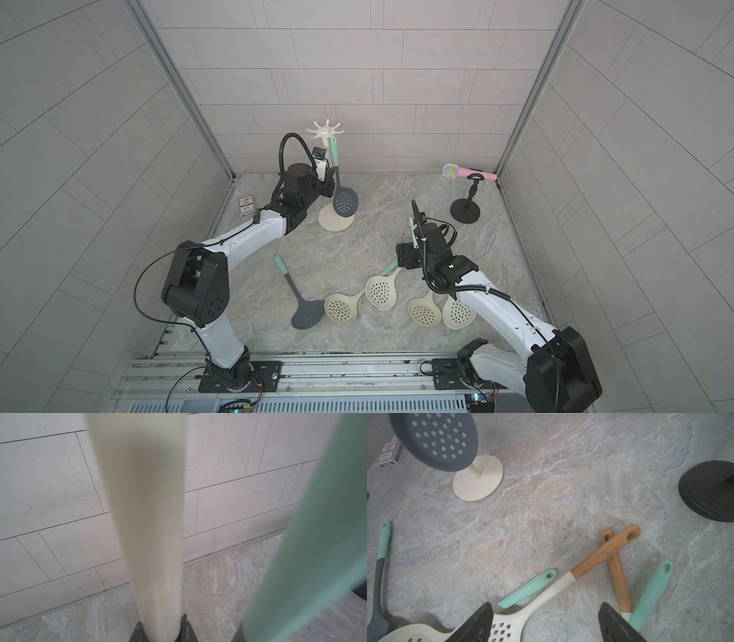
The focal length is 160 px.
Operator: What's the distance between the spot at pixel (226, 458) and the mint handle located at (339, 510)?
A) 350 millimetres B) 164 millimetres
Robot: A
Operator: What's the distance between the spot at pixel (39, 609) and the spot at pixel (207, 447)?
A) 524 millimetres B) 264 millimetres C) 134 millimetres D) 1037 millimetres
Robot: A
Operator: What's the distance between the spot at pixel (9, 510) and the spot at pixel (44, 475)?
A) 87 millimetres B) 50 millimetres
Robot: A
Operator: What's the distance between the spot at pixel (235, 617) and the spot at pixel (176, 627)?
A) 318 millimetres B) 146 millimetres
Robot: A
